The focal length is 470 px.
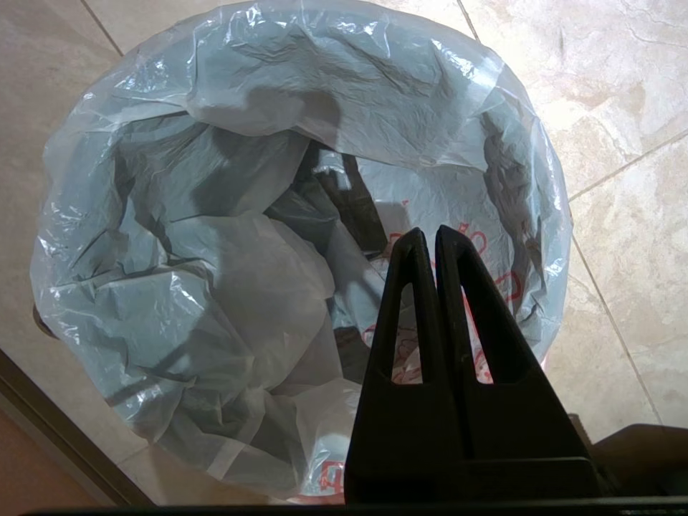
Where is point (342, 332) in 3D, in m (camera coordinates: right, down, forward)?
(0.000, 0.053, 0.335)

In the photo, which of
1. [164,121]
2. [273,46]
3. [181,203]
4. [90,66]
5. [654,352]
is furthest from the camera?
[654,352]

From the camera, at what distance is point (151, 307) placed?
0.868ft

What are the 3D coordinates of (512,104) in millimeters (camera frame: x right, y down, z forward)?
(72, -66, 194)

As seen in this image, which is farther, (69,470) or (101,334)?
(69,470)

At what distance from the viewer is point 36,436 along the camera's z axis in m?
0.54

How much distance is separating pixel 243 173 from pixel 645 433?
0.60 meters

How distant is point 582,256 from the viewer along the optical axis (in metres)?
0.51

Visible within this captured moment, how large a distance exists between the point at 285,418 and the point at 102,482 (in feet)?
1.40

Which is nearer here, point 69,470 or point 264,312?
point 264,312

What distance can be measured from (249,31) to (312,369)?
0.20 m

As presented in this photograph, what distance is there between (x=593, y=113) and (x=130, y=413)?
0.49 m

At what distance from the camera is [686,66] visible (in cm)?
44.9

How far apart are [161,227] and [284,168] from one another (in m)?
0.10

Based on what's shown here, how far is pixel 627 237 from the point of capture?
0.50m

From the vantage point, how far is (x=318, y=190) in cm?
41.0

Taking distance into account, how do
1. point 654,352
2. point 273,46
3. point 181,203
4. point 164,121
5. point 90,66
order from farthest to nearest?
1. point 654,352
2. point 90,66
3. point 181,203
4. point 164,121
5. point 273,46

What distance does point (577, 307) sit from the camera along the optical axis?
20.62 inches

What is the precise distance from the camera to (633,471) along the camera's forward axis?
1.919 feet

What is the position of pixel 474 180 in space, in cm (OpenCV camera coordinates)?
(7.8, -4.6, 27.2)

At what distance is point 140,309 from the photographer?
0.858ft

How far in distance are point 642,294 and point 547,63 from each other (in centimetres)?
29.0

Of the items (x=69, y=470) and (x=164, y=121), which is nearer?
(x=164, y=121)
